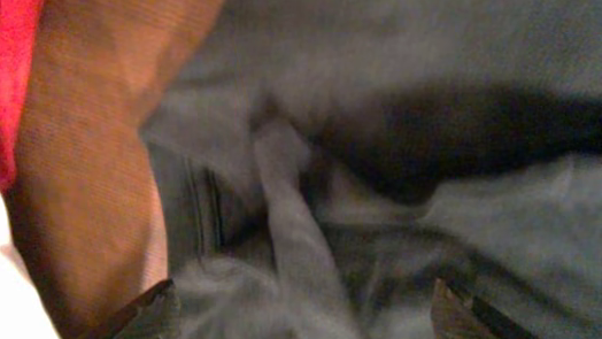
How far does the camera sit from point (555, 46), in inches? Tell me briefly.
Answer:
Roughly 6.7 inches from the viewpoint.
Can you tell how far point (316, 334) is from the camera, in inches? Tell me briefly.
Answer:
6.9 inches from the camera.
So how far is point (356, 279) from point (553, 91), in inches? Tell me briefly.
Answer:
Approximately 5.1 inches.
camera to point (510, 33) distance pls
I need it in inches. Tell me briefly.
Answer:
Point (510, 33) sits about 6.7 inches away.
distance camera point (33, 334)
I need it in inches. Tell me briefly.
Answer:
Its depth is about 6.6 inches.
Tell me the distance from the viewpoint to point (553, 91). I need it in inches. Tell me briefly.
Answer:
6.8 inches.
